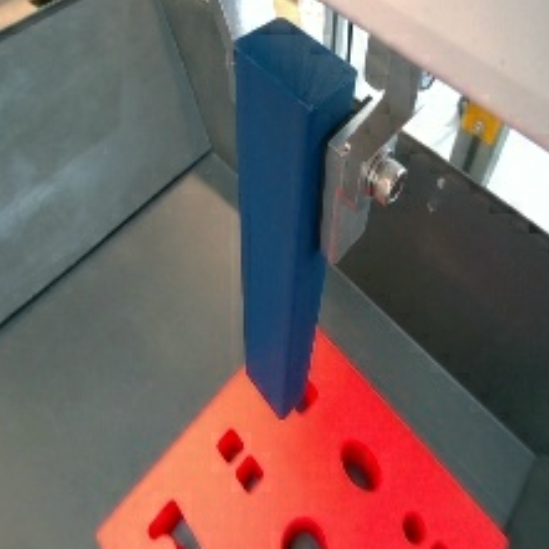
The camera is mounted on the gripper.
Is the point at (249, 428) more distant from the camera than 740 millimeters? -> no
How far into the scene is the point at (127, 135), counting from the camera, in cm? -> I'd estimate 52.0 centimeters.
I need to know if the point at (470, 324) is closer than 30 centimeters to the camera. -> no
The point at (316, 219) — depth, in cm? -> About 13.5 centimeters.
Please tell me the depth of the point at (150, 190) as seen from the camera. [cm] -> Somewhere near 53.2 centimeters.
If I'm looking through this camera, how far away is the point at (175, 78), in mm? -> That's 550 millimeters.
